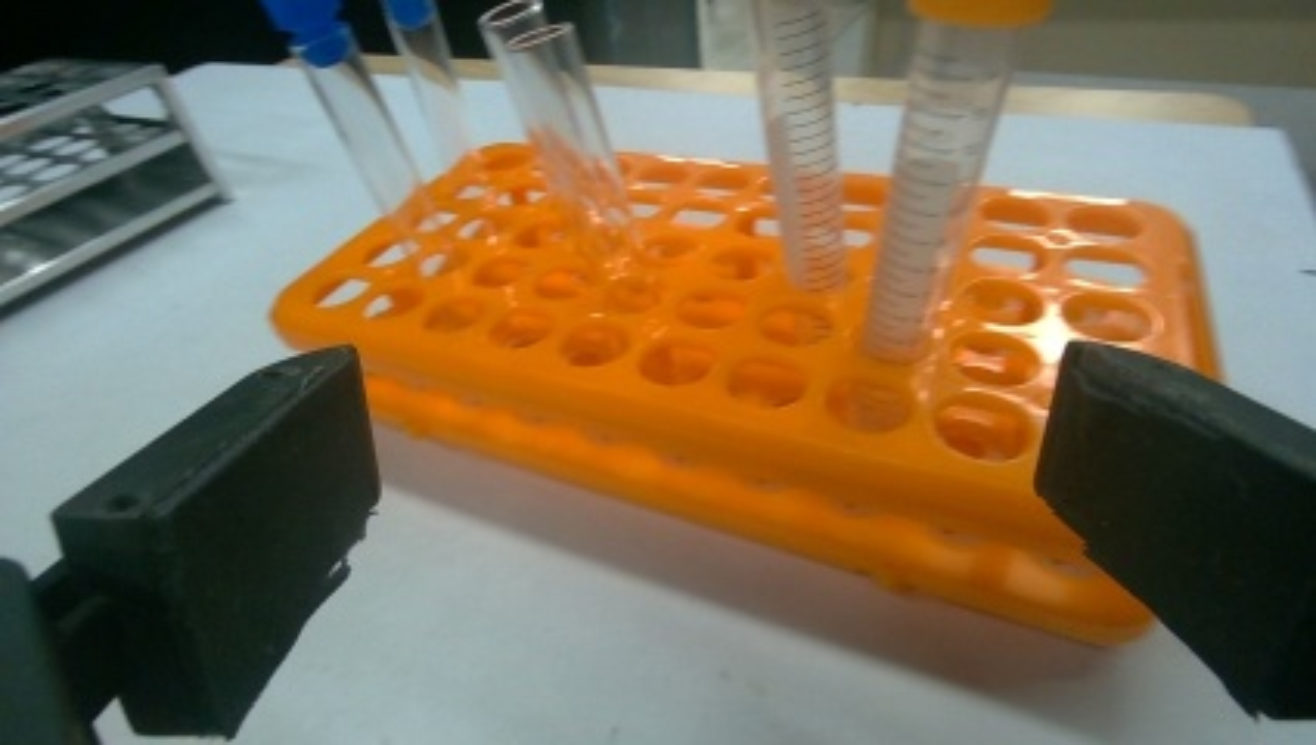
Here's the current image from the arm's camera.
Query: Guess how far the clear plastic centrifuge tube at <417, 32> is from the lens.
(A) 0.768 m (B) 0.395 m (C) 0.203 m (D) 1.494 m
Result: C
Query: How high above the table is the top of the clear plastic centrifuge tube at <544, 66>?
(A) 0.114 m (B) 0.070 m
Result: A
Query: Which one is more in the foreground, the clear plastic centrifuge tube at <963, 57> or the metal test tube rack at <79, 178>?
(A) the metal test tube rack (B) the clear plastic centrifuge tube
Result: B
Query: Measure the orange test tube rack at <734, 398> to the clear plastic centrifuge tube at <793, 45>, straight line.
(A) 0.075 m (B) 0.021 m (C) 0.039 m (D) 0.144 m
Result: A
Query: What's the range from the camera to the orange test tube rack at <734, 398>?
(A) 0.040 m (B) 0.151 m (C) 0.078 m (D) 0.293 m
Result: B
